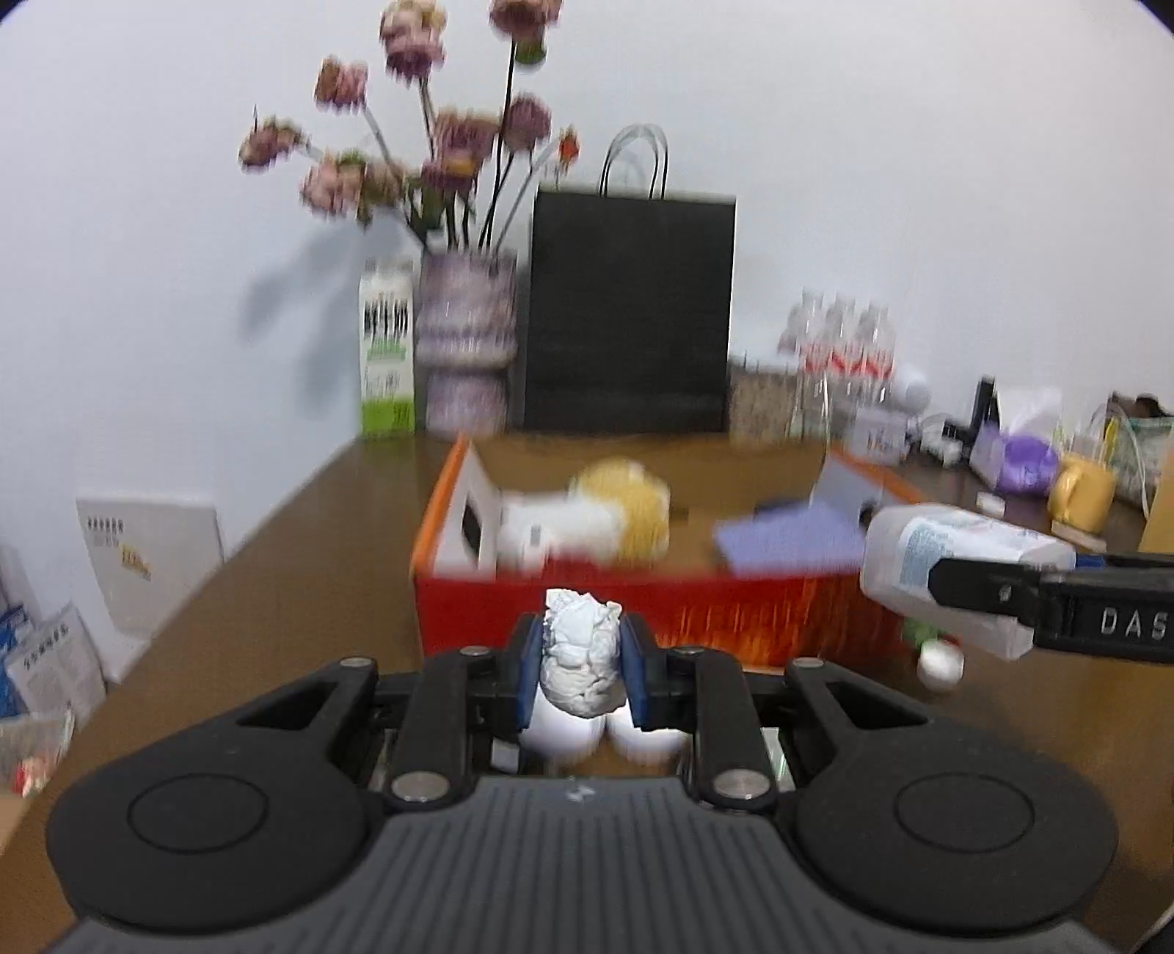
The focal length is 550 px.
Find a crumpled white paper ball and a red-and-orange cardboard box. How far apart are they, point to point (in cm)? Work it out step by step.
Crumpled white paper ball: at (582, 649), depth ≈ 12.6 cm
Red-and-orange cardboard box: at (661, 608), depth ≈ 24.1 cm
Difference in the image plane ≈ 3.9 cm
Depth difference = 24.1 - 12.6 = 11.5 cm
Straight-line distance = sqrt(difference in the image plane^2 + depth difference^2) = sqrt(3.9^2 + 11.5^2) = 12.1 cm
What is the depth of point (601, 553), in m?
0.359
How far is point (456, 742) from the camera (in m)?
0.069
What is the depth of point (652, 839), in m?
0.050
